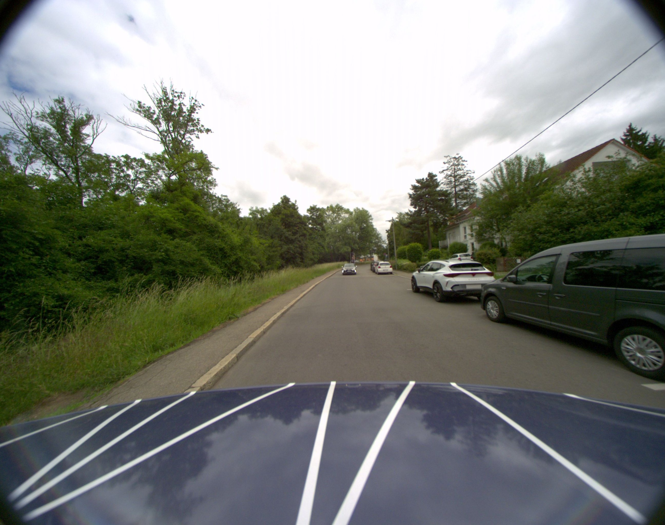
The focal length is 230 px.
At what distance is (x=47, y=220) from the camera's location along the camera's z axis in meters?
8.07

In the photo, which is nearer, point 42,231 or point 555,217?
point 42,231

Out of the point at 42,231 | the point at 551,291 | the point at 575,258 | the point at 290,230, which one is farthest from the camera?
the point at 290,230

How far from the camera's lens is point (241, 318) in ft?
23.3

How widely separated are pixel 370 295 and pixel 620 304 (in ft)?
26.3

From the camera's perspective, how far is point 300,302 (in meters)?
10.1

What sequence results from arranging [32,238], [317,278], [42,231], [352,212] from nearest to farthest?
[32,238]
[42,231]
[317,278]
[352,212]

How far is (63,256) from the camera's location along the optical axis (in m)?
8.47

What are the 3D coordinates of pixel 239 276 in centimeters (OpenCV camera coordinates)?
(-562, 66, 1392)

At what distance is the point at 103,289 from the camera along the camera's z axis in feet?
26.3

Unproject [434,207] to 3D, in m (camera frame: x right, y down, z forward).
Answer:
(20.20, -11.59, 46.70)

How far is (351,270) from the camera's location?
29.0 meters

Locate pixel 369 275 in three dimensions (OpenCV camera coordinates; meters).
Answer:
(3.72, 1.11, 24.44)

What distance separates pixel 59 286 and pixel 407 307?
1060 cm

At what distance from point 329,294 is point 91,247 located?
9564 millimetres

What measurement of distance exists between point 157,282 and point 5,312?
3.73 metres

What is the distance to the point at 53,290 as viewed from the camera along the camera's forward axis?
6462mm

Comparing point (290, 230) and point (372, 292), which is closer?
point (372, 292)

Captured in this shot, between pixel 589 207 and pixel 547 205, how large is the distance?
1794 mm

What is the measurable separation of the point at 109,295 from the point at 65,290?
1364mm

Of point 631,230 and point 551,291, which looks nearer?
point 551,291

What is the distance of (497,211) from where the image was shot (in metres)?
24.5

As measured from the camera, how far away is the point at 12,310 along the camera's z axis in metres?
5.89
